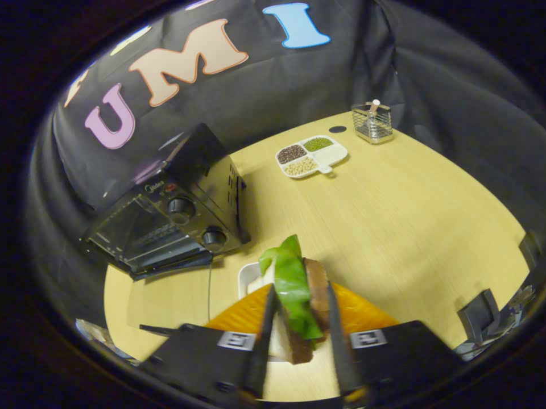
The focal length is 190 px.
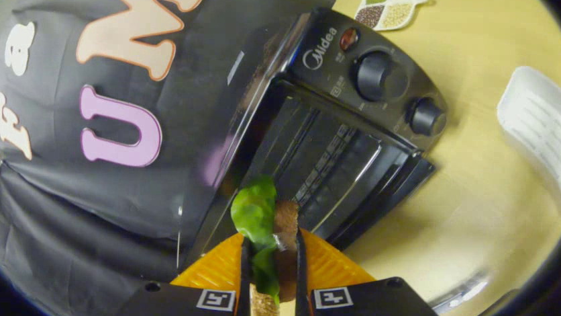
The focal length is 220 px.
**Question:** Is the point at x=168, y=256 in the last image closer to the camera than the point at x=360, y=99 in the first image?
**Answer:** no

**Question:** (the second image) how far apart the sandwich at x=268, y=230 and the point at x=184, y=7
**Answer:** 626 millimeters

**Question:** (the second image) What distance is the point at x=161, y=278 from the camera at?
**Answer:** 654 millimeters

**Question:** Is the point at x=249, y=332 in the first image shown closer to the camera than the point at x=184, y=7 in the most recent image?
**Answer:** yes

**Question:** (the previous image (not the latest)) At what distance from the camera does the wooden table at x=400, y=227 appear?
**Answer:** 230 millimeters

